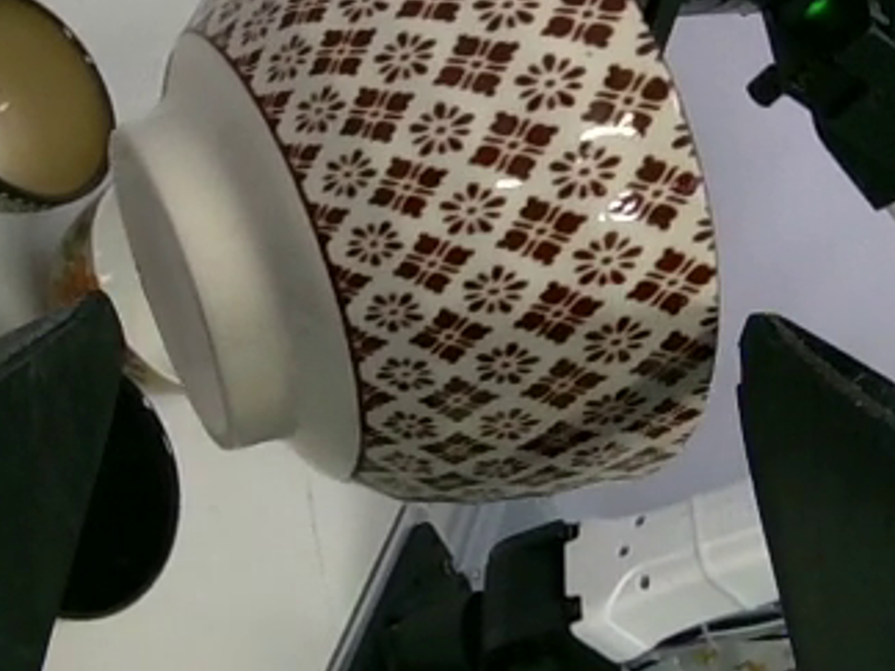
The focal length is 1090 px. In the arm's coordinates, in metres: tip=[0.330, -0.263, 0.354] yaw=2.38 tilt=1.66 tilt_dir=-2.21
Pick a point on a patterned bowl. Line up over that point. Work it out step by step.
Patterned bowl: at (412, 189)
Going straight down, the gripper lands at: (425, 331)
Gap right in the image ≈ -0.018 m
Gap up in the image ≈ 0.005 m
Image right, in the arm's axes = (cos(yaw), sin(yaw)) = (cos(2.38), sin(2.38)) = (-0.724, 0.690)
Image up, in the arm's axes = (-sin(yaw), cos(yaw)) = (-0.690, -0.724)
Move = gap right × image right + gap up × image up = -0.018 × (-0.724, 0.690) + 0.005 × (-0.690, -0.724) = (0.010, -0.016) m
New position = tip + move = (0.330, -0.263) + (0.010, -0.016) = (0.340, -0.279) m
Length of the move = √(0.010² + (-0.016)²) = 0.019 m
Lined up already (within 0.02 m)? 0.019 < 0.02, so yes
